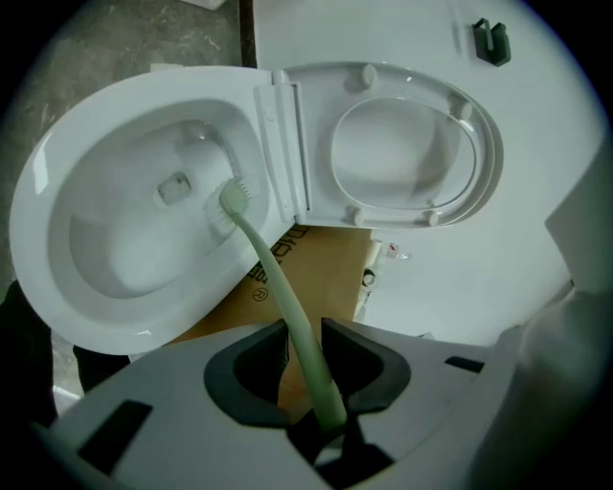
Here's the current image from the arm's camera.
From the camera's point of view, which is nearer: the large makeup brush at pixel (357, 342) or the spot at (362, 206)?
I don't see the large makeup brush anywhere in the frame.
Compute the norm of the vector from the spot at (250, 277) to the spot at (377, 122).
Around 46.0 centimeters
What's the camera depth reading for the spot at (350, 156)?
Around 30.4 centimeters
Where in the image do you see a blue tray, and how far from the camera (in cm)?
No blue tray in view, so I can't say.
